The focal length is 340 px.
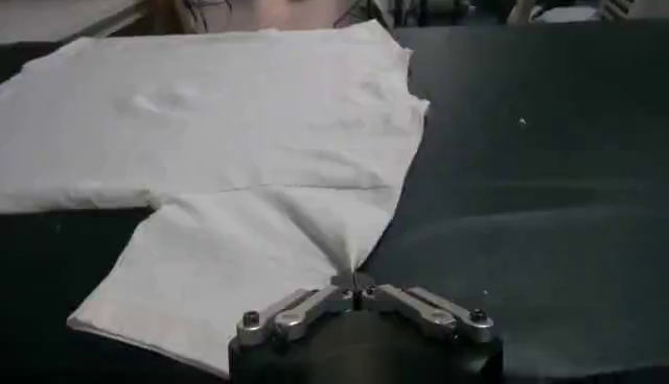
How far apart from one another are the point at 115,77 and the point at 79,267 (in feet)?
1.190

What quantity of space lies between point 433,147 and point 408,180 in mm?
63

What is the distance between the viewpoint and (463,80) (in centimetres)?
47.6

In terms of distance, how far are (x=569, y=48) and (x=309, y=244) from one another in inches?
21.90

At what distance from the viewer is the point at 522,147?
352 millimetres

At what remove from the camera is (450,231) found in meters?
0.272

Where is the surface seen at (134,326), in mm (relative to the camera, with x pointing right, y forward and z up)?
(-134, 223, -86)

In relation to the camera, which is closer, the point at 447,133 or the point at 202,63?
the point at 447,133

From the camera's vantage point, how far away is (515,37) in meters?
0.590

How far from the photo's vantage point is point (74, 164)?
362mm

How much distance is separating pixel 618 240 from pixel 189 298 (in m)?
0.319

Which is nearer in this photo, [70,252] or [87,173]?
[70,252]

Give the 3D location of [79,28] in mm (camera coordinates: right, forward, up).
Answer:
(-647, 845, 421)

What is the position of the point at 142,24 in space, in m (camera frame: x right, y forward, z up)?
(-0.645, 1.114, 0.569)

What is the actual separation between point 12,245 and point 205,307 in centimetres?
20.7

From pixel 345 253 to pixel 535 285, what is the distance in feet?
0.435

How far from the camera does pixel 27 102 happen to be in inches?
18.78

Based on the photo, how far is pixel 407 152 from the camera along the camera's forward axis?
34.3cm

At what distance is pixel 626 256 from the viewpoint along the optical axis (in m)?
0.244

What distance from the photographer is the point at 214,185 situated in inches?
12.59

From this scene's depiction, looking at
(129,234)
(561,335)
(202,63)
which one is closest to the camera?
(561,335)

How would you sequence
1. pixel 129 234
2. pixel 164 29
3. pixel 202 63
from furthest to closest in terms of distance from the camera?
pixel 164 29 → pixel 202 63 → pixel 129 234
